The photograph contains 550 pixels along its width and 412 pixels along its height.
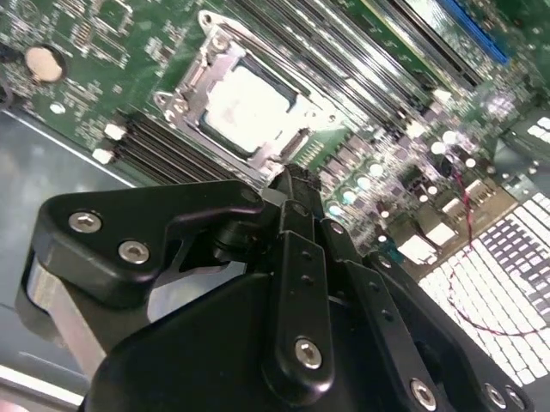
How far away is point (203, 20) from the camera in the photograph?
0.629ft

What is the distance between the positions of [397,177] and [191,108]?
0.147 meters

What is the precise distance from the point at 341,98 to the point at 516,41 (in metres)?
0.091

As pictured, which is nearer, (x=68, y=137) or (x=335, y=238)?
(x=335, y=238)

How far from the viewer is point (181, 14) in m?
0.190

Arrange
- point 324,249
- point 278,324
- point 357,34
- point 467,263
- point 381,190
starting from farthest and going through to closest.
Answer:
point 381,190 → point 467,263 → point 357,34 → point 324,249 → point 278,324

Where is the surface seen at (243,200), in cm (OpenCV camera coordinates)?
(-0.9, -0.1, 10.7)

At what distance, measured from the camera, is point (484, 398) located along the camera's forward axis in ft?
0.242

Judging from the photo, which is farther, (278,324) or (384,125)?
(384,125)

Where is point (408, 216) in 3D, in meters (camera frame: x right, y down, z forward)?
(0.100, 0.009, 0.252)

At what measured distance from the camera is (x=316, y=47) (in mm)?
196

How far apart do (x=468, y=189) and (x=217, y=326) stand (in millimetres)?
216

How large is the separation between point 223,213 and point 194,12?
0.479 feet

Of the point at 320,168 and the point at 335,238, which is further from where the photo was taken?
the point at 320,168

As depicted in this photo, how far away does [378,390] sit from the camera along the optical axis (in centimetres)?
6.7

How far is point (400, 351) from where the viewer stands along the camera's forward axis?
0.072m

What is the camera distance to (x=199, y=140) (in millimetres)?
227

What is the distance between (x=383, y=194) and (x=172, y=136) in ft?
0.503

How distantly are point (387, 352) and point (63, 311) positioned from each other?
67 millimetres

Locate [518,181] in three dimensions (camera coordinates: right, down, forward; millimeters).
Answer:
(153, -14, 210)

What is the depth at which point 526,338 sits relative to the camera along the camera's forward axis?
0.544 ft

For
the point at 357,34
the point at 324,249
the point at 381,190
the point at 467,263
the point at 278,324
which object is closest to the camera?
the point at 278,324

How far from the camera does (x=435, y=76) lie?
186mm
